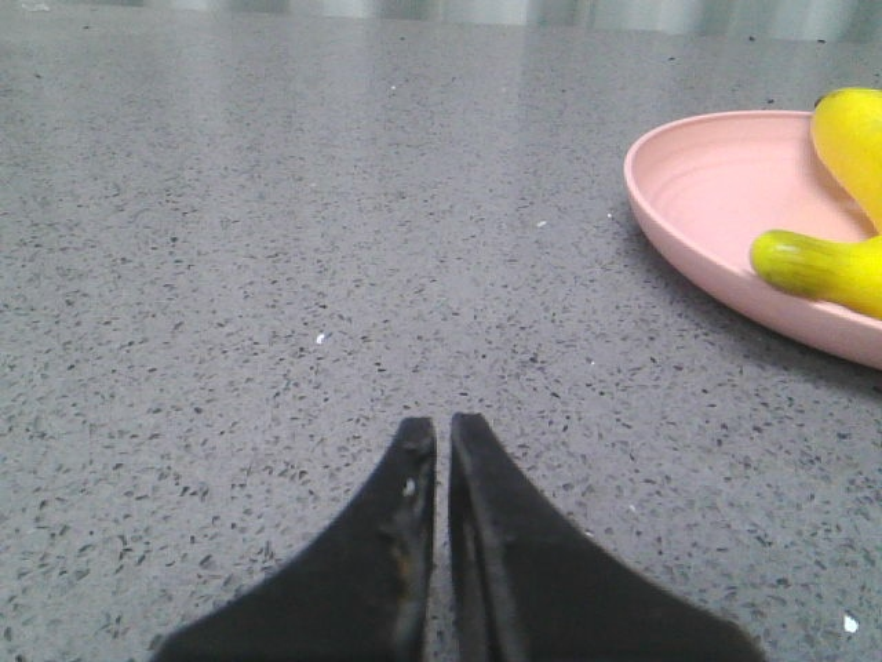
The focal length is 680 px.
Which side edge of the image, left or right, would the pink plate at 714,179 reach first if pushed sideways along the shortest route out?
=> right
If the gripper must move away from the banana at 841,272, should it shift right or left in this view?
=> left
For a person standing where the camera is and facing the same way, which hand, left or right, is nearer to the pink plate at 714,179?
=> right
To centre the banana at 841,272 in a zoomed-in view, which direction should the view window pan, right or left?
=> right
